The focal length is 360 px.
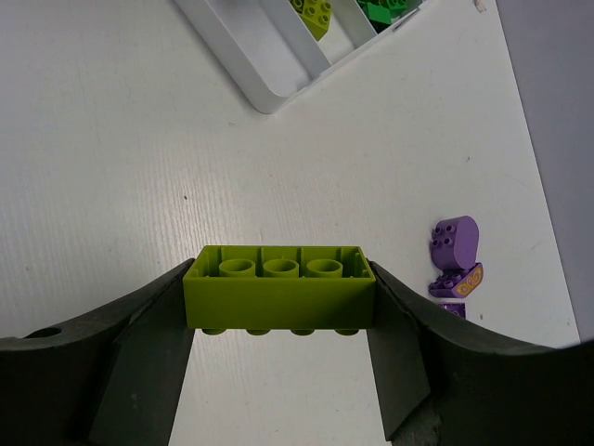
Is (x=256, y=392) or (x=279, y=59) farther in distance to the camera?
(x=279, y=59)

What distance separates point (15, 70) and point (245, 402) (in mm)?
303

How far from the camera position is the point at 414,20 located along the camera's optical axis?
0.476 m

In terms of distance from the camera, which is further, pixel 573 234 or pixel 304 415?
pixel 573 234

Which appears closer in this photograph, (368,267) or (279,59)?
(368,267)

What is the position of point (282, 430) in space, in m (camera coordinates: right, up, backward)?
(-0.013, -0.173, -0.309)

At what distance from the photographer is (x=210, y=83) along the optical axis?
32.4 cm

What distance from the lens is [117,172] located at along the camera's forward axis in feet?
0.908

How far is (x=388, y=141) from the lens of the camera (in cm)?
42.0

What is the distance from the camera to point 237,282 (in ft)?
0.395

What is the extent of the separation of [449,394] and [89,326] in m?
0.077

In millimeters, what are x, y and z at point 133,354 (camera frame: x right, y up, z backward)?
(-41, -31, -90)

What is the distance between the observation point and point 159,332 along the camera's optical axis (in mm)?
107

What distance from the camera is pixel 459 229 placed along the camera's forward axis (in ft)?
1.343

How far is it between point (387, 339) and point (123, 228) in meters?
0.228

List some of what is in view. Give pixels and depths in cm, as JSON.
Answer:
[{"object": "long yellow-green lego", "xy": [278, 299], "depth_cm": 12.2}]

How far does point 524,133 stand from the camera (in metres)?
0.566

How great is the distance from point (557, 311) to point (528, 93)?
1.110 feet
